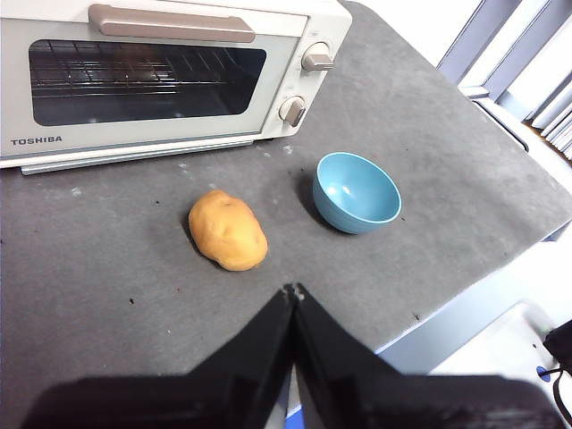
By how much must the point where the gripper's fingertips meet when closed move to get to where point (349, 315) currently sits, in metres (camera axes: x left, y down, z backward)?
(-0.062, 0.082, -0.330)

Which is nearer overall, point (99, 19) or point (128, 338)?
point (99, 19)

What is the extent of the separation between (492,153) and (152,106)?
71.3 cm

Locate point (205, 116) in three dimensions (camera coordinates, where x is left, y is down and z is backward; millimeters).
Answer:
(100, -112, -462)

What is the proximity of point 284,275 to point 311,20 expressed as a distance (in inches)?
10.78

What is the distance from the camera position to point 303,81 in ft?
1.620

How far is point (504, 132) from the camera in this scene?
943mm

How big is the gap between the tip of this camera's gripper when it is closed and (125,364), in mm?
269

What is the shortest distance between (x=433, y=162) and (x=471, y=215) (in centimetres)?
12.2

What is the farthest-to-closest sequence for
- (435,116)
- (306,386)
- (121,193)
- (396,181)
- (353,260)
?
(435,116) > (396,181) > (353,260) > (121,193) > (306,386)

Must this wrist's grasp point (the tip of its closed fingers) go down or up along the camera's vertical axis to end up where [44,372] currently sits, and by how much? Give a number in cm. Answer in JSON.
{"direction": "down", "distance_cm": 9.0}

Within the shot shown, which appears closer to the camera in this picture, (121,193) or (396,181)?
(121,193)

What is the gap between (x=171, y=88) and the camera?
1.339 feet

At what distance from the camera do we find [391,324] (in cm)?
46.7

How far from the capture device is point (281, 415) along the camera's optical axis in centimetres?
10.3

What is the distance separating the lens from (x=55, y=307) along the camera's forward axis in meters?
0.341

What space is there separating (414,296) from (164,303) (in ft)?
0.989

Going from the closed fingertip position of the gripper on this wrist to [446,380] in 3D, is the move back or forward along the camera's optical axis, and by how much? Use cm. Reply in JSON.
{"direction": "back", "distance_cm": 6.7}

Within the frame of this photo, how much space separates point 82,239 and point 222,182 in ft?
0.570

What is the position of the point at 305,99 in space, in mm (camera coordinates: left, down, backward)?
(-16, -148, -521)

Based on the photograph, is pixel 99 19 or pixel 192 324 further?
pixel 192 324

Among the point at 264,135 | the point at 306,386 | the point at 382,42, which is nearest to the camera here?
the point at 306,386

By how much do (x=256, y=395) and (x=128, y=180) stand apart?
0.423 metres

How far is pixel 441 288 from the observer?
1.760 feet

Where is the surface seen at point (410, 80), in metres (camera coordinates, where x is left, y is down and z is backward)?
(-0.266, -0.303, -0.921)

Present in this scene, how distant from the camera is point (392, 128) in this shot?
0.756m

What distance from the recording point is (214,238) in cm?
39.3
